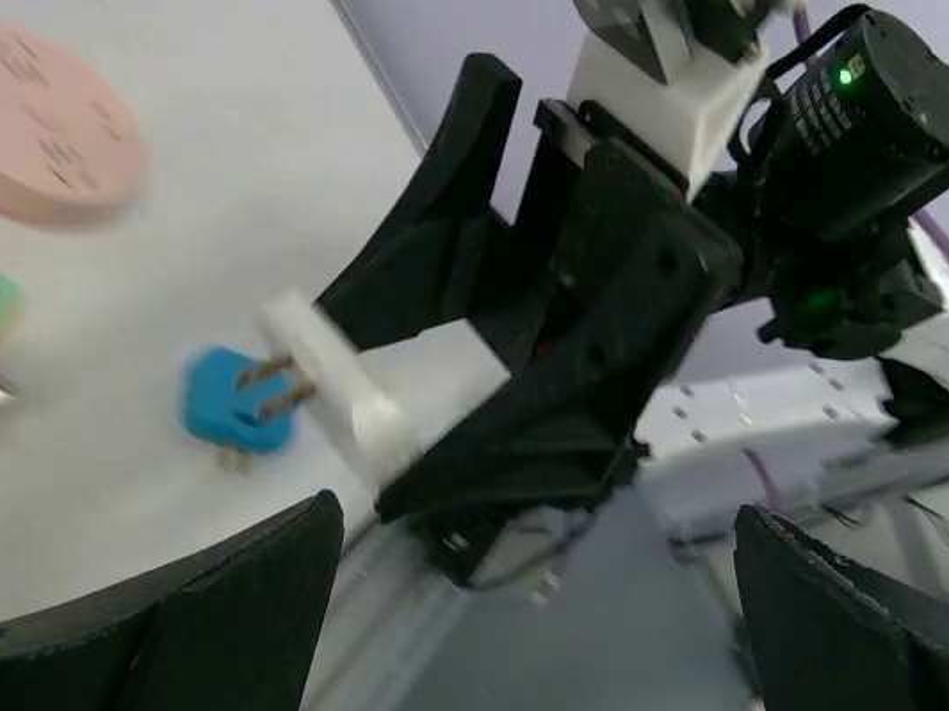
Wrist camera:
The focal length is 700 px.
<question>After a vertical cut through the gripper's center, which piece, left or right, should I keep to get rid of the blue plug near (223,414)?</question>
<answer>right</answer>
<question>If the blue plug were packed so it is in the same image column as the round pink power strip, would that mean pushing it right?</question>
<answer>no</answer>
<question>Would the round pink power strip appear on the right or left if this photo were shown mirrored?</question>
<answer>right</answer>
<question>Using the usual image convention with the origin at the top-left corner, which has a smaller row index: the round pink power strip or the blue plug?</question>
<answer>the round pink power strip</answer>
